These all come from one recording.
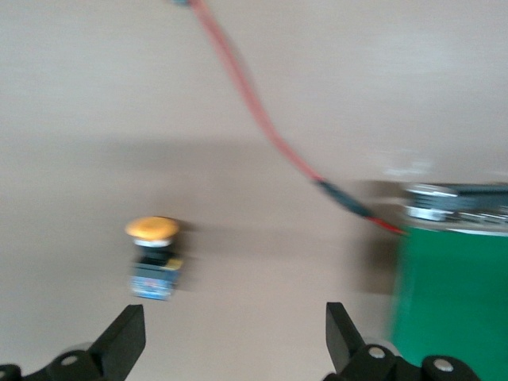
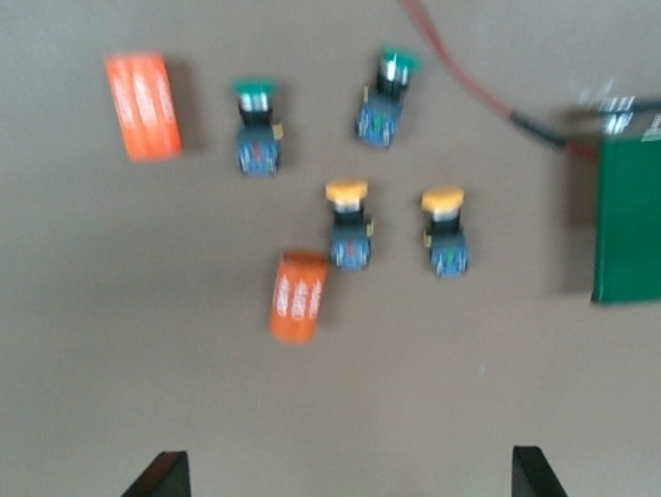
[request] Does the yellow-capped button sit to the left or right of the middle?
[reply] right
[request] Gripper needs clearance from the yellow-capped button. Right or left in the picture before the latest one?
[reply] right
